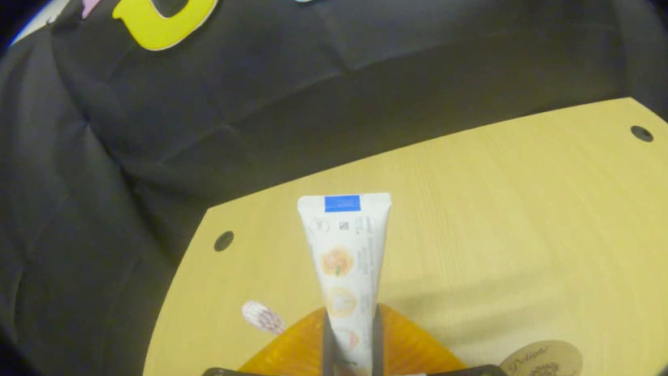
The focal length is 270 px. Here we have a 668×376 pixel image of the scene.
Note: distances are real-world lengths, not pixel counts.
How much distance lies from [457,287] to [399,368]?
0.656ft

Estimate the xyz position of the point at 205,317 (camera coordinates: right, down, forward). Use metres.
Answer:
(-0.216, 0.236, 0.342)

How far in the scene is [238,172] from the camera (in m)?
0.593

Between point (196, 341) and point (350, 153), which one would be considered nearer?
point (196, 341)

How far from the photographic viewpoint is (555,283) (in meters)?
0.176

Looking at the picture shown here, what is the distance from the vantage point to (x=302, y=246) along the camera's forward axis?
394 millimetres

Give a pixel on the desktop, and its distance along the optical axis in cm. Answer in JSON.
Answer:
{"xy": [521, 228], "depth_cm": 24.9}

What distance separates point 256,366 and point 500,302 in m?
0.236

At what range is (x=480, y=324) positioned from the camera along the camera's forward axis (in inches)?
7.43

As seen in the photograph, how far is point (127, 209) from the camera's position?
23.35 inches

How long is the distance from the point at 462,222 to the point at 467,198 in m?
0.049

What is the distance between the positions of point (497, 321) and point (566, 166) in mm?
280

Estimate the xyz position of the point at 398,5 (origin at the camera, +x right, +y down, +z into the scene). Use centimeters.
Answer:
(9.4, -33.4, 31.0)

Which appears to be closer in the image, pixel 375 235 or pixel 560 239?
pixel 375 235

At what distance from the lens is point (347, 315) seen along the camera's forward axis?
11.0 centimetres

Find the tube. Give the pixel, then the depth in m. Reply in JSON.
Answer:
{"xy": [346, 269], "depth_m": 0.104}

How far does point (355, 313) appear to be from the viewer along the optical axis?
0.110 meters

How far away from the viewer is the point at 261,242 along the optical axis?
1.467 feet

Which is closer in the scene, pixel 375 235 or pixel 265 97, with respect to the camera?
pixel 375 235

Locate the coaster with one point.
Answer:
(543,373)
